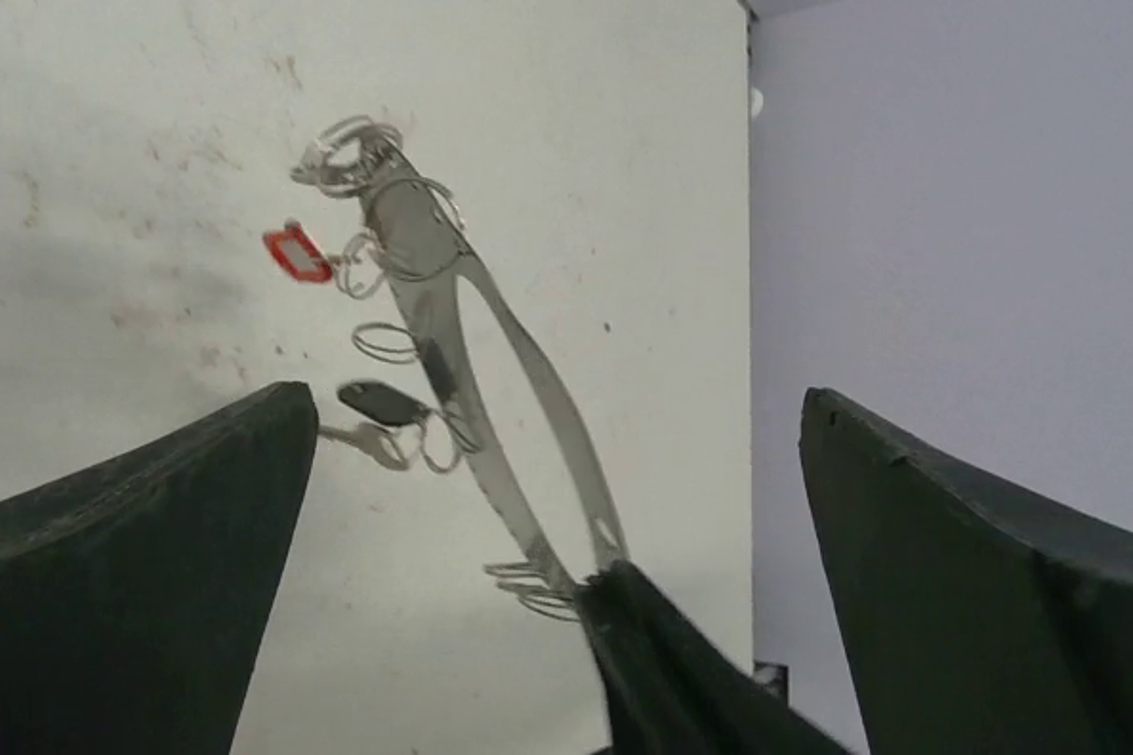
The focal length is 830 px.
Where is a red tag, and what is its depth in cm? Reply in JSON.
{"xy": [292, 248], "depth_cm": 37.0}
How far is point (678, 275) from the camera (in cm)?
72.1
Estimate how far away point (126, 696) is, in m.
0.090
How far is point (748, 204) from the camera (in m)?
0.888
